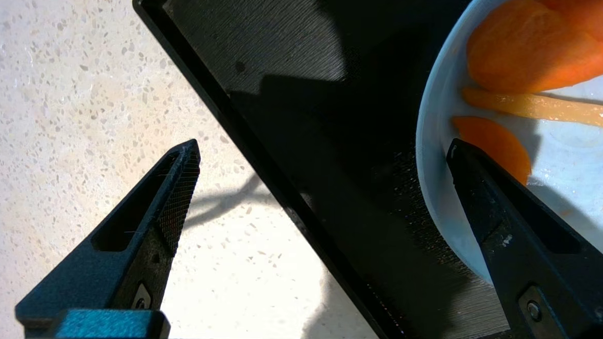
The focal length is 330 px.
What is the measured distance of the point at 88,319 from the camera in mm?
60

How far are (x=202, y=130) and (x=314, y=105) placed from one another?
0.226 ft

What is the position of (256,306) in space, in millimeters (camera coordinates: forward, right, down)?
(222, -30, 91)

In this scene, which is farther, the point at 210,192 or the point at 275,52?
the point at 210,192

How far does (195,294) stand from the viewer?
235 mm

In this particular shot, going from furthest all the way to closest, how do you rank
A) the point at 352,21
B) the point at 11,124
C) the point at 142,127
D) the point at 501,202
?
the point at 11,124, the point at 142,127, the point at 352,21, the point at 501,202

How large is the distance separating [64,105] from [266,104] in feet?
0.48

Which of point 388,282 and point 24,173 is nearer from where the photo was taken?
point 388,282

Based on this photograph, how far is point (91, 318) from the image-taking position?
6.0 cm

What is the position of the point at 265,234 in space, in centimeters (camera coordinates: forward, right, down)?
(20.0, -2.2, 3.9)

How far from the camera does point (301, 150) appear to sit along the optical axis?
0.17m

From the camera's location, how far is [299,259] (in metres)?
0.20

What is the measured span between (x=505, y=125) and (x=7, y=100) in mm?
307

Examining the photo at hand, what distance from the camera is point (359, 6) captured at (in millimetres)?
142

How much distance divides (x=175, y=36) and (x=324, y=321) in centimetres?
18.6

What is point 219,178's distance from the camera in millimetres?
197

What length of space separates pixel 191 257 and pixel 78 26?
0.16 metres

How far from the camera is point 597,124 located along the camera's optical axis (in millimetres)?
124

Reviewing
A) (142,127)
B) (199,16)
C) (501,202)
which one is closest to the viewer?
(501,202)

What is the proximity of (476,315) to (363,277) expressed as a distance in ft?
0.20

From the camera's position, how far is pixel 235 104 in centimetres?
17.5

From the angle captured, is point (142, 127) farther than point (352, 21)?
Yes

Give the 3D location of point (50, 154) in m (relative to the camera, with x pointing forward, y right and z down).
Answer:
(0.234, -0.180, -0.011)
